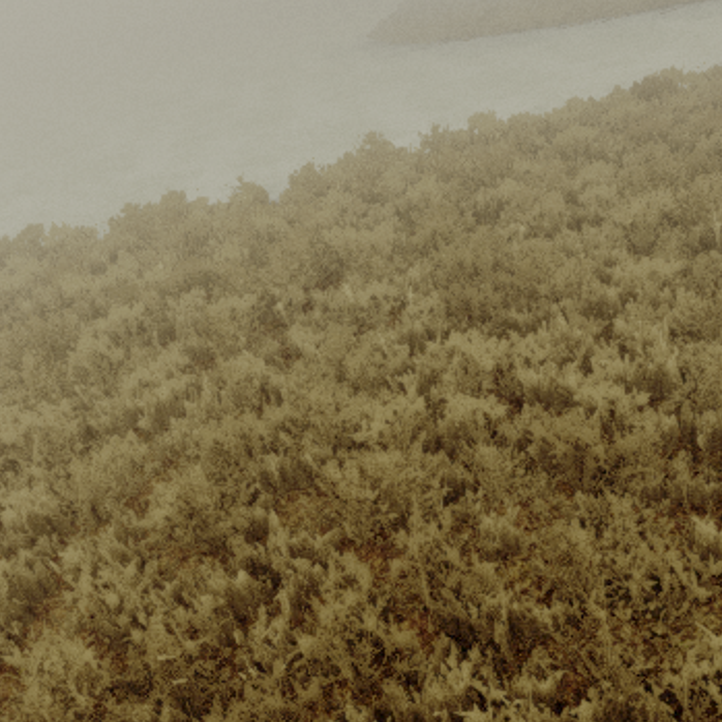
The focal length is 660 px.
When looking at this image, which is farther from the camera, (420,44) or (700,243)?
(420,44)

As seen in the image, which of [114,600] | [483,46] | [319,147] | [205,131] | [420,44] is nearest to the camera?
[114,600]

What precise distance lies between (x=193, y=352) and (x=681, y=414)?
188 inches

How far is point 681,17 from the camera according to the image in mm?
21206

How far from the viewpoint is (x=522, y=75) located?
739 inches

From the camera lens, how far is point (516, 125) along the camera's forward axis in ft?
36.1

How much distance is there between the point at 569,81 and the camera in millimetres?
16960

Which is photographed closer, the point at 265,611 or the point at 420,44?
the point at 265,611

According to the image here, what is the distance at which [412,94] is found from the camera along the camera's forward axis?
19.6 meters

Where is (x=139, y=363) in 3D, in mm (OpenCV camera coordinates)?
(-2251, 7, 6606)

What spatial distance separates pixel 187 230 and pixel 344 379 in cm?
471

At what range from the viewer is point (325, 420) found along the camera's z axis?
5129 millimetres

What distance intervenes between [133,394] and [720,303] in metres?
5.34

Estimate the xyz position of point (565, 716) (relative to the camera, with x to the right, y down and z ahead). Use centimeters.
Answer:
(94, 164, 320)

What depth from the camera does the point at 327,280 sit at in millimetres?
8432

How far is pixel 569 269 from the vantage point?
6305 mm

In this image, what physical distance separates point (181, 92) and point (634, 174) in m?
27.7

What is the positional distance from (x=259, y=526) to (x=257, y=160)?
43.5ft

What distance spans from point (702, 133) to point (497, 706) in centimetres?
902

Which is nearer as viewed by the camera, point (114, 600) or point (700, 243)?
point (114, 600)

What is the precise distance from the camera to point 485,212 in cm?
898

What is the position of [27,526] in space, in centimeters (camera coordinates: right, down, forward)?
(-255, 125, 500)

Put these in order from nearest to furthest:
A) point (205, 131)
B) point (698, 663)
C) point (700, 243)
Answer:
point (698, 663) < point (700, 243) < point (205, 131)
